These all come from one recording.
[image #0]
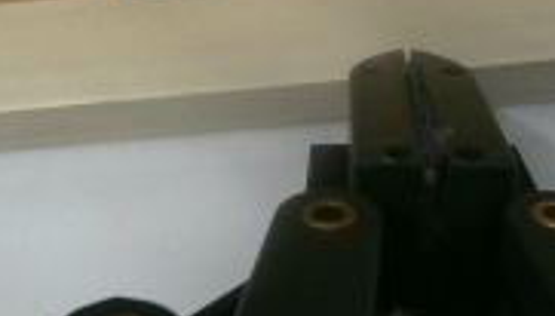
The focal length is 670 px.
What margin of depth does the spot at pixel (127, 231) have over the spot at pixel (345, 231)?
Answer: 60 mm.
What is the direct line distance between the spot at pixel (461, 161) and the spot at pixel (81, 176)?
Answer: 85 mm.
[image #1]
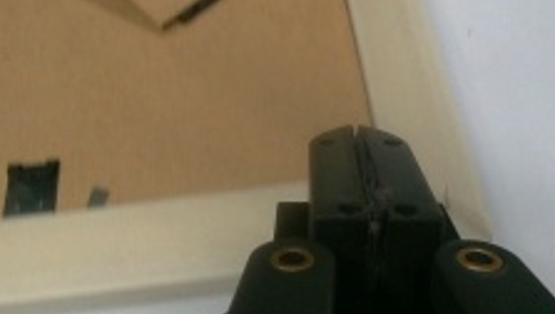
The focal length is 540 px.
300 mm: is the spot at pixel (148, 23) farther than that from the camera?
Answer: Nope.
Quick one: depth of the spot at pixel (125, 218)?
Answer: 158 mm.
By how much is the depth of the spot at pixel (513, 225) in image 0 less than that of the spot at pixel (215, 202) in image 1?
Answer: 86 mm.
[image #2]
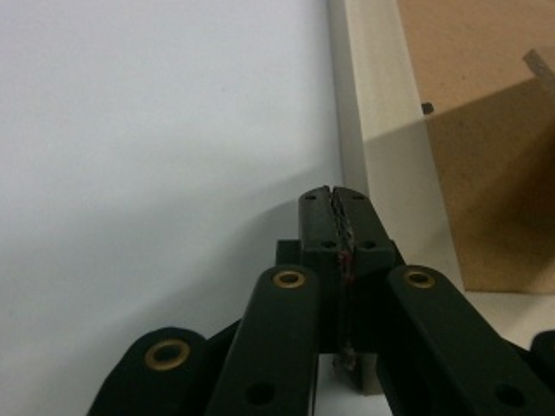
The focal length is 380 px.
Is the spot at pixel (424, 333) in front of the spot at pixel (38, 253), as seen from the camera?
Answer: Yep.
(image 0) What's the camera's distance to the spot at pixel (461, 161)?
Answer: 74 mm.
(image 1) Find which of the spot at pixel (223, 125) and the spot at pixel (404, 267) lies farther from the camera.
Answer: The spot at pixel (223, 125).
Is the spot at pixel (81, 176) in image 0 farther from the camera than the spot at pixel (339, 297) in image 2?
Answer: Yep.
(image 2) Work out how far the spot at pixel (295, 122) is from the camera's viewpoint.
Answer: 143 mm.
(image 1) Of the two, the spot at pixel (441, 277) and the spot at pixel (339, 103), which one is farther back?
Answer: The spot at pixel (339, 103).
